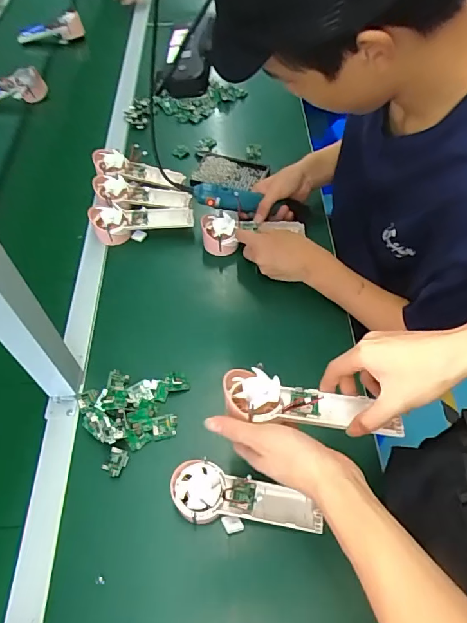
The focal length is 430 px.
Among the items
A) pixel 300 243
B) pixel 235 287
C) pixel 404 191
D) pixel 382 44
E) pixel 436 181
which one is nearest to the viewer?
pixel 382 44

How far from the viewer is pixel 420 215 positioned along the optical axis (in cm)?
53.7

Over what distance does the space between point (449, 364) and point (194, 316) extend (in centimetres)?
47.5

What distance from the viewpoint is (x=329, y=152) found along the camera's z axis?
77.2cm

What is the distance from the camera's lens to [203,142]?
0.918 meters

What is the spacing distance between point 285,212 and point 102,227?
0.316 m

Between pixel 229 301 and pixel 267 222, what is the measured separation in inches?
5.99

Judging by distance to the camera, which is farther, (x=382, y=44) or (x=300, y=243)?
(x=300, y=243)

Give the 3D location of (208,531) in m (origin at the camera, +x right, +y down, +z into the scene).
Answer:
(-0.031, 0.267, 0.523)

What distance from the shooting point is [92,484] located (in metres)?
0.530

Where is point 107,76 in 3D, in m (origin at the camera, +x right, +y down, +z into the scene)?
(-0.377, -0.701, 1.285)

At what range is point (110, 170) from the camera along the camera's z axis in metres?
0.816

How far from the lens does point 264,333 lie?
740 mm

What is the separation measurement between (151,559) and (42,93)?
1.011 metres

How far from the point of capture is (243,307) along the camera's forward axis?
743 mm

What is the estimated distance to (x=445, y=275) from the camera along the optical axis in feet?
1.631

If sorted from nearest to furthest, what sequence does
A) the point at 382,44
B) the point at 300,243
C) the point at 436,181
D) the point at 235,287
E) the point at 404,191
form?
the point at 382,44 → the point at 436,181 → the point at 404,191 → the point at 300,243 → the point at 235,287

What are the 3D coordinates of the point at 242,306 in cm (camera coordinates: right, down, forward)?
(1.6, -0.8, 74.3)

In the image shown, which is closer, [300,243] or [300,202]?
[300,243]

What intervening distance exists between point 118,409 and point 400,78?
1.636 feet

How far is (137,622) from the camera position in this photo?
18.36 inches

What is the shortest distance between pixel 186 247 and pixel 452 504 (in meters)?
0.575

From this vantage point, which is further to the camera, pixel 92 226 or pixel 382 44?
pixel 92 226
